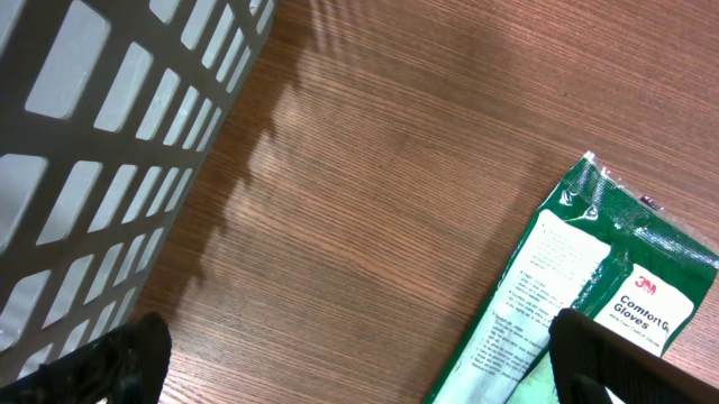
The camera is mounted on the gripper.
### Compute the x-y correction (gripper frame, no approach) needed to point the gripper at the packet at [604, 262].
Right 16.5 cm, down 7.2 cm.

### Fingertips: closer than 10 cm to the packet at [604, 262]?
No.

